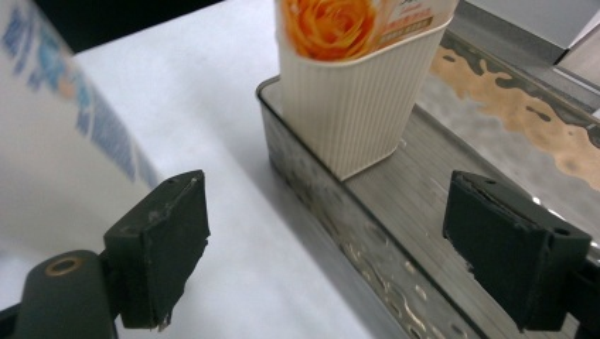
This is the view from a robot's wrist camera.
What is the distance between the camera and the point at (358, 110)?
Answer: 17.5 cm
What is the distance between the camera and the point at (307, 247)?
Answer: 21.5 cm
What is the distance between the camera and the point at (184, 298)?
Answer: 19.6 cm
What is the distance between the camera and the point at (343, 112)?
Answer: 17.0 cm
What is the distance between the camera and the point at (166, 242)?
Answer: 7.0 cm
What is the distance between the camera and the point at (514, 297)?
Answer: 7.2 cm
